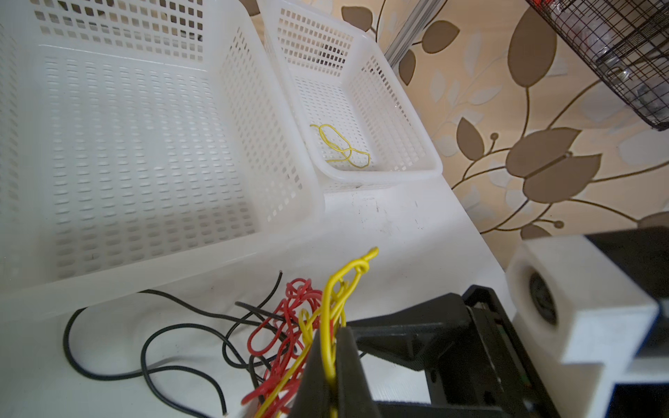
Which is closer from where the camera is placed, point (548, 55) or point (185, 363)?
point (185, 363)

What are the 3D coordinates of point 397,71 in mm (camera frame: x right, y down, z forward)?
(195, -397, 723)

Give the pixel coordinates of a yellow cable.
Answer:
[347,279]

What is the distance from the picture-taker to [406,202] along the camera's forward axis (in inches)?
19.19

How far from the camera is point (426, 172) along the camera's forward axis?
0.37 metres

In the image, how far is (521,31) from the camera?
1.624 ft

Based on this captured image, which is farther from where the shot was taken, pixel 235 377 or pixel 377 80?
pixel 377 80

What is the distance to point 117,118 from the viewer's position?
0.902ft

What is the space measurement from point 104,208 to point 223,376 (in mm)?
194

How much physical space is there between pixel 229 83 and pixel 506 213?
662mm

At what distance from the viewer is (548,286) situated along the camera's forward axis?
0.08m

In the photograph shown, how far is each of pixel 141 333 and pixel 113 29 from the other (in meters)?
0.34

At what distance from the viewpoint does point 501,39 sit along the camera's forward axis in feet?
1.72

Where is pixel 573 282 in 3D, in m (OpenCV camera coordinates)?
(0.075, 0.022, 0.073)

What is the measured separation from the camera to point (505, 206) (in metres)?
0.59

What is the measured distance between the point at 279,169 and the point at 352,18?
475mm

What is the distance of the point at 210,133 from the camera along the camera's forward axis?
32.7cm

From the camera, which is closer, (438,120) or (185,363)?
(185,363)
